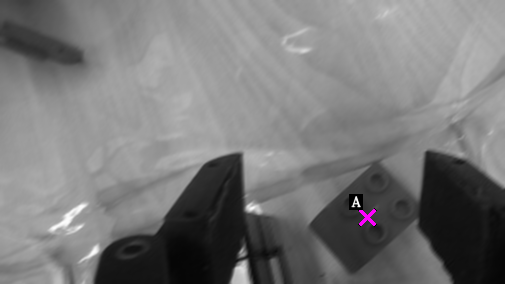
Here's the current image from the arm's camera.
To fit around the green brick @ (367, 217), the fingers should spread 3.1 cm.
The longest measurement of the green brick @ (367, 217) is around 4.5 cm.
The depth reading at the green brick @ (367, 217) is 16.2 cm.
